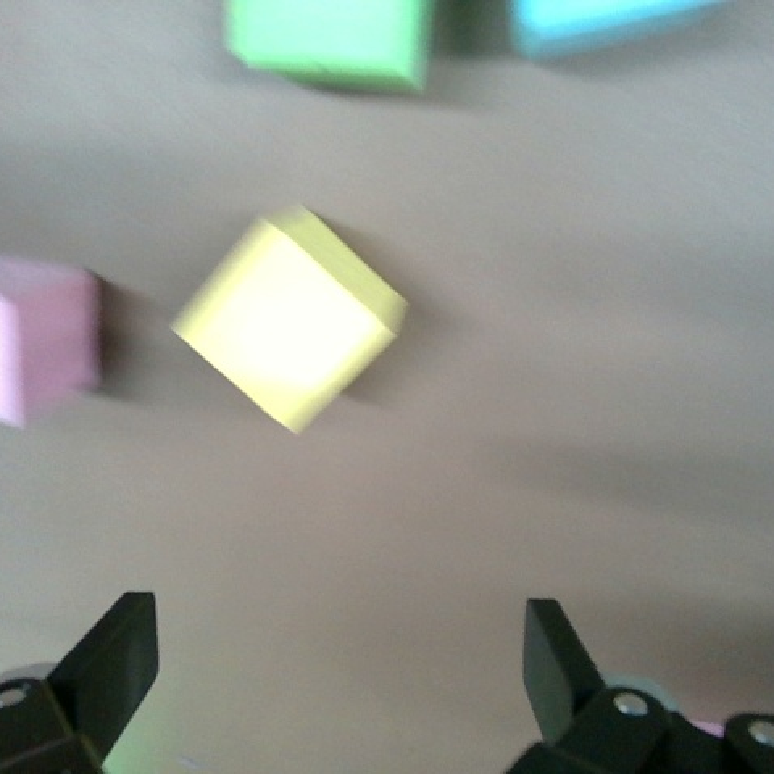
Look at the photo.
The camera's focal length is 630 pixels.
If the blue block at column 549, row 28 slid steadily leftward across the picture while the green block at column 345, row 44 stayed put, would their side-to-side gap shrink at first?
Yes.

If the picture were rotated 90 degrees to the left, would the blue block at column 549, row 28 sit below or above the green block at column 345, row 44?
Above.

